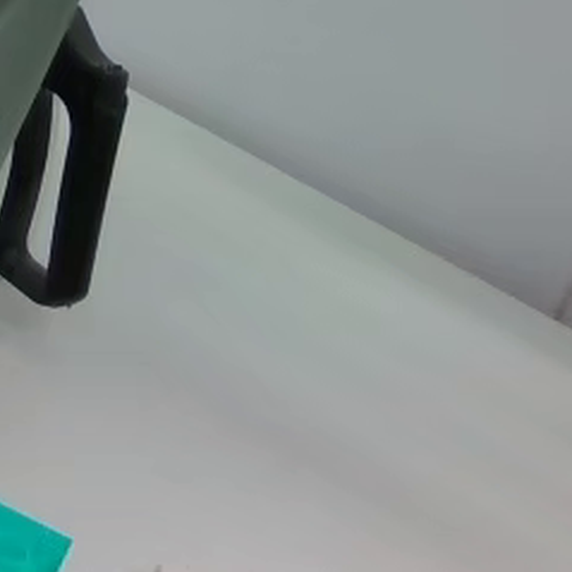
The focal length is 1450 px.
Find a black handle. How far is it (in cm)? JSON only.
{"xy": [89, 84], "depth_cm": 51.2}
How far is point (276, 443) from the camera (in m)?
0.56
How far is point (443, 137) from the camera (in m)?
0.90
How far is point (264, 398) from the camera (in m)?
0.59
